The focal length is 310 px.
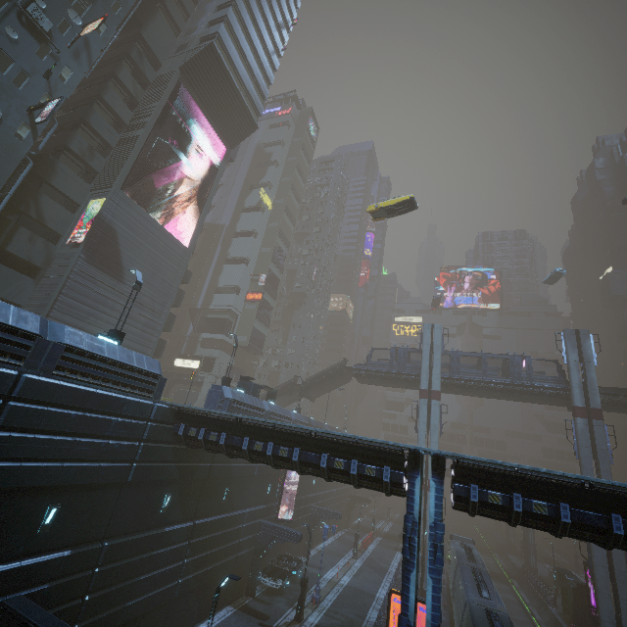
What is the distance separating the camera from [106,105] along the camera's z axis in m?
27.5

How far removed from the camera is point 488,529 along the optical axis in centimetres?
7462

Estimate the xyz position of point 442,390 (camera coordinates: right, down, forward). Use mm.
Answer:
(15885, 9483, 38656)

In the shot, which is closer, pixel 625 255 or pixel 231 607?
pixel 231 607

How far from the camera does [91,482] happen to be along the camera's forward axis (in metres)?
13.0

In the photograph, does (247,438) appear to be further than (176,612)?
No

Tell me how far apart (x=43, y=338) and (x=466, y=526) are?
99.4 metres

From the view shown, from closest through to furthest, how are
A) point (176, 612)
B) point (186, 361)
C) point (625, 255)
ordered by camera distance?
point (176, 612), point (186, 361), point (625, 255)

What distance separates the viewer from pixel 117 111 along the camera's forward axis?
2806 cm

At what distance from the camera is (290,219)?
66375 mm

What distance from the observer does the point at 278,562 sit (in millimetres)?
27344

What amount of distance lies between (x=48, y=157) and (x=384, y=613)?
4512cm

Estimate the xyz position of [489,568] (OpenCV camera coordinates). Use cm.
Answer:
(2647, 3841, 4719)

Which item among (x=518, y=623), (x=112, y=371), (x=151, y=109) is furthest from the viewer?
(x=518, y=623)

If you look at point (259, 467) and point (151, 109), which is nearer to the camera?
point (259, 467)

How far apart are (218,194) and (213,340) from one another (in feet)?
111

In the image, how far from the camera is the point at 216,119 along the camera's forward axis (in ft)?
115

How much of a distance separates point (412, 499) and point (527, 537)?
171ft

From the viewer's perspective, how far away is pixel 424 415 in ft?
112

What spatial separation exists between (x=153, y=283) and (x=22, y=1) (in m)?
19.7

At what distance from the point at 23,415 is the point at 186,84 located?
111ft

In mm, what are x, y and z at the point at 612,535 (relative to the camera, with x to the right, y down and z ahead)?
(9375, 6951, 9820)

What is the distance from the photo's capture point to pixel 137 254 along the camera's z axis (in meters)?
27.0
